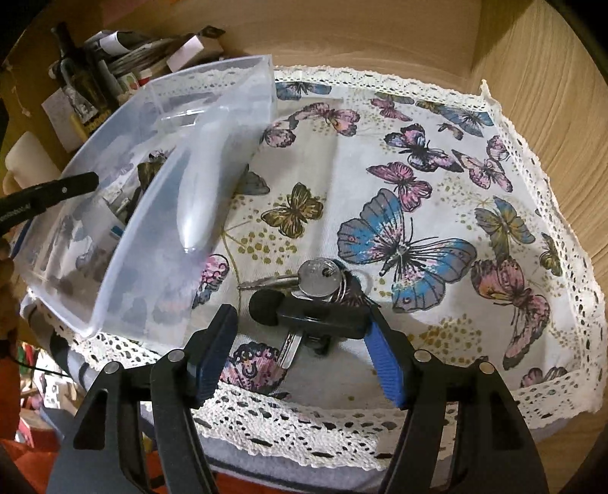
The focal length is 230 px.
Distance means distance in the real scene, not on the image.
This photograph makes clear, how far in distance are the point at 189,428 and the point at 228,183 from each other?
16.1cm

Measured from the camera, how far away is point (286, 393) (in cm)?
10.6

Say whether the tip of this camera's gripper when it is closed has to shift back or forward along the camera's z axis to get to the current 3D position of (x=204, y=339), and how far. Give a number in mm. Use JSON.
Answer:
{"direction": "back", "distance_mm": 48}

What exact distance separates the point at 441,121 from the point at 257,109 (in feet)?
0.719

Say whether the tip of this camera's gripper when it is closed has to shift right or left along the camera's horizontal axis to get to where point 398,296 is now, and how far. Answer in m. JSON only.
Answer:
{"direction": "right", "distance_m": 0.058}

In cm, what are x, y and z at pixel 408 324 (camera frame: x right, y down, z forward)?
(6.2, 4.1, 11.7)

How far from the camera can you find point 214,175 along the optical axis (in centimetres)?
15.1

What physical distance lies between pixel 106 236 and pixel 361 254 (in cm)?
19.7

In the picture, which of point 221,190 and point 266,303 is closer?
point 266,303

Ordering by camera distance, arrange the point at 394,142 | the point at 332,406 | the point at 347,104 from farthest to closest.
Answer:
the point at 347,104 > the point at 394,142 > the point at 332,406

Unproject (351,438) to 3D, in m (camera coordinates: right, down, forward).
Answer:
(0.027, 0.096, 0.090)

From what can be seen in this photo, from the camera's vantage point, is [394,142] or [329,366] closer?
[329,366]

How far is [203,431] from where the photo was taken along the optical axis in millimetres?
92

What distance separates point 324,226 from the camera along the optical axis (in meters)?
0.158

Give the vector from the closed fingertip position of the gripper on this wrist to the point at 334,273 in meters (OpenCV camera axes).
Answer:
(0.020, -0.024, 0.009)

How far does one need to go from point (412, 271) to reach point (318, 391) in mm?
90

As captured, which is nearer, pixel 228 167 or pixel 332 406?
pixel 332 406

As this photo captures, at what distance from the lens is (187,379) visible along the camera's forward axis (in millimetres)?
63

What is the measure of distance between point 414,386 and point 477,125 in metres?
0.332

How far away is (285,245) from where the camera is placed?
15.2 cm

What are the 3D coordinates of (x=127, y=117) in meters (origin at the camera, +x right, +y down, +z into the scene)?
(-0.193, -0.151, 0.177)

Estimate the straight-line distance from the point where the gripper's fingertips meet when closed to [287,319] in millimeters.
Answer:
20

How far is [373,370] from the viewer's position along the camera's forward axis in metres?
0.108

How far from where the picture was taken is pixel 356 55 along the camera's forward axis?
27.9 cm

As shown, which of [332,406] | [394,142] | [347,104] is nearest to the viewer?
[332,406]

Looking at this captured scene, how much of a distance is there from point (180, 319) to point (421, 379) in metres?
0.131

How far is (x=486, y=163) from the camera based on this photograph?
0.183 metres
